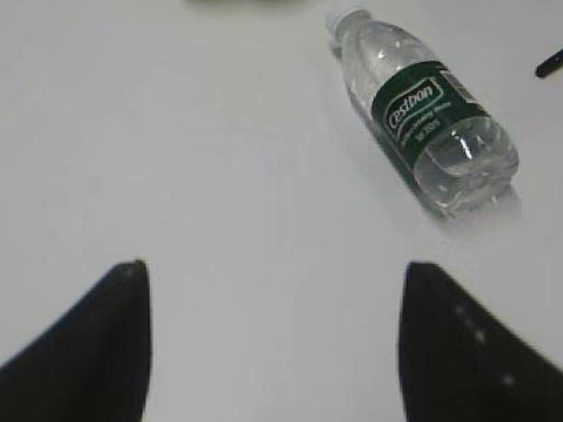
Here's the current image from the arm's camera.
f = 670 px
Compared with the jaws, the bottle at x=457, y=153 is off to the right.
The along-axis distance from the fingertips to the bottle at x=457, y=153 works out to 26.2 cm.
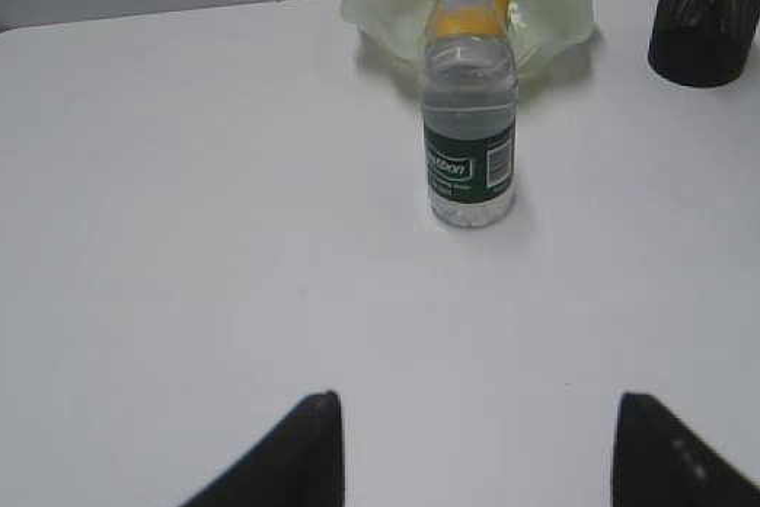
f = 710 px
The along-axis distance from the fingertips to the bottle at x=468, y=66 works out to 30.5 cm.
